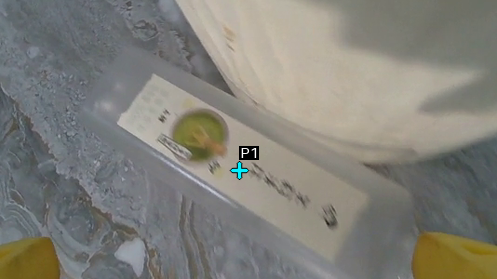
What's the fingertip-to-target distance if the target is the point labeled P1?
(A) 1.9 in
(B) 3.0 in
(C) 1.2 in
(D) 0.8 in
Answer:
(B) 3.0 in
